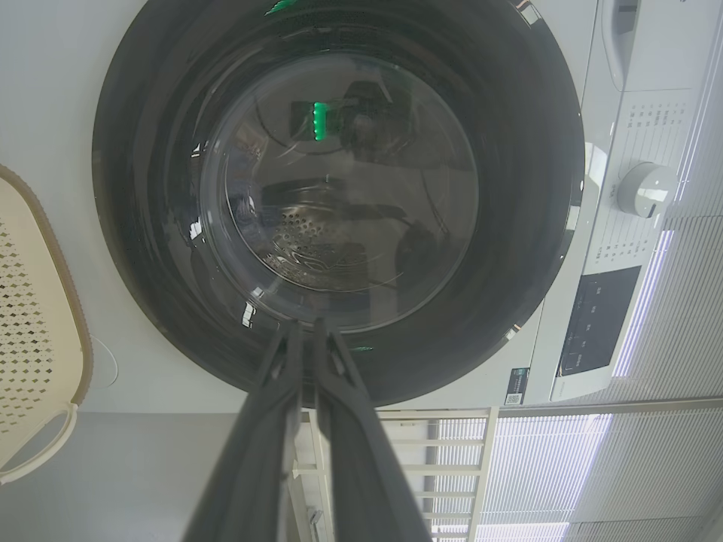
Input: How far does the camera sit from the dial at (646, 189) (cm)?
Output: 45 cm
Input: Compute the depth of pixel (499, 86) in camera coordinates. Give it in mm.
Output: 348 mm
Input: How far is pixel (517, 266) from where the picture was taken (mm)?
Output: 404 mm
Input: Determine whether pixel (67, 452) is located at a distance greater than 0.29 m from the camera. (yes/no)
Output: Yes
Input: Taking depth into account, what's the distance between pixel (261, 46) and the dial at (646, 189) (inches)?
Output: 17 in
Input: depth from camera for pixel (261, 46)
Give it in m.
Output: 0.33 m
